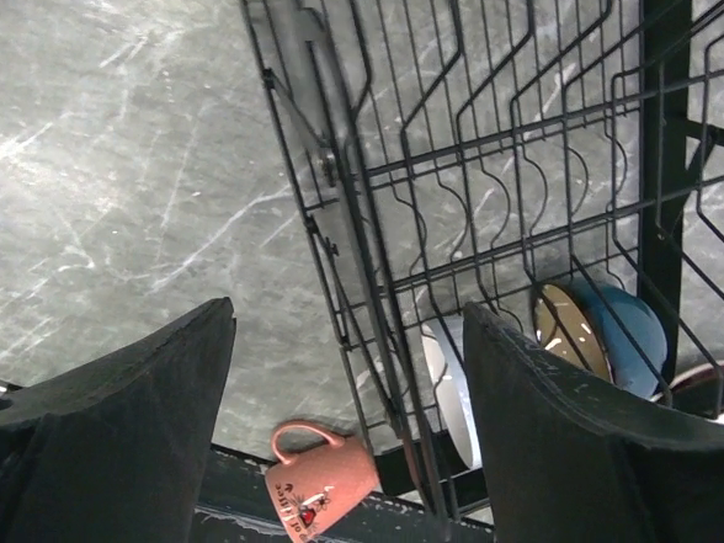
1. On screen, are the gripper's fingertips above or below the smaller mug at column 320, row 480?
Above
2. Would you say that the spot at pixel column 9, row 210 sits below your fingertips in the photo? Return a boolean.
False
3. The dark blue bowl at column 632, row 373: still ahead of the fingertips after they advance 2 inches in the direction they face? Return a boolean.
True
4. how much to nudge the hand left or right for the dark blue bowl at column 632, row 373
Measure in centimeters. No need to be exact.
19 centimeters right
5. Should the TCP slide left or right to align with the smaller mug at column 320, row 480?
Left
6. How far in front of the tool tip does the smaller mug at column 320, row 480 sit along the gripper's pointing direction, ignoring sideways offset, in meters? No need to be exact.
Around 0.05 meters
